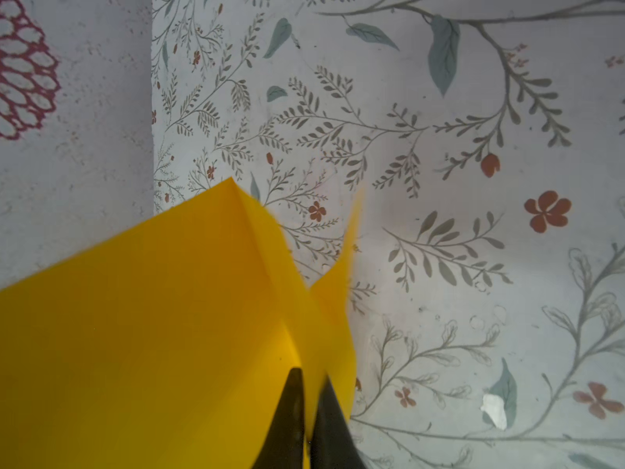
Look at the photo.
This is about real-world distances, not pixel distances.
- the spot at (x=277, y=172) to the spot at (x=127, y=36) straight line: 13.5 inches.
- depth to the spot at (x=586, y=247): 4.5 inches.
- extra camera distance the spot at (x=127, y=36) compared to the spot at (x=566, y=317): 9.5 inches.
